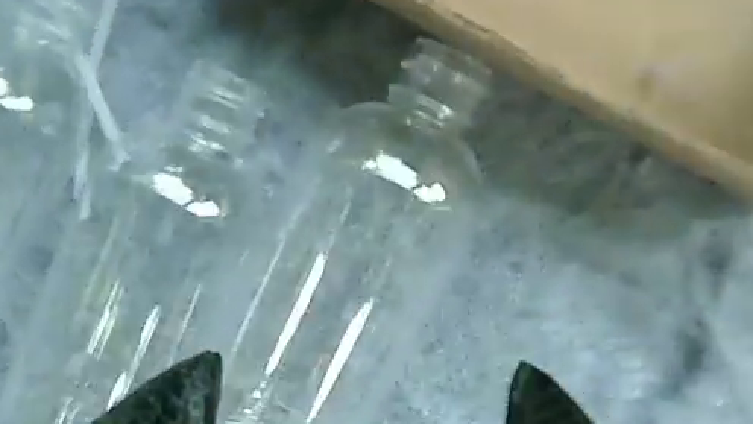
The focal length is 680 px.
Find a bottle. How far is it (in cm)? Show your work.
Location: (369, 243)
Edge pixels: (272, 255), (421, 327)
Size in the image = √((421 − 272)² + (327 − 255)²) = 165 px
Physical size ≈ 4.3 cm
Distance from the camera = focal length × physical size / size in the image = 680 × 4.3 / 165 = 17.7 cm
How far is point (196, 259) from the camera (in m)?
0.176
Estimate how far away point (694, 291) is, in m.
0.169
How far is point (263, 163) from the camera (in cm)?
17.0
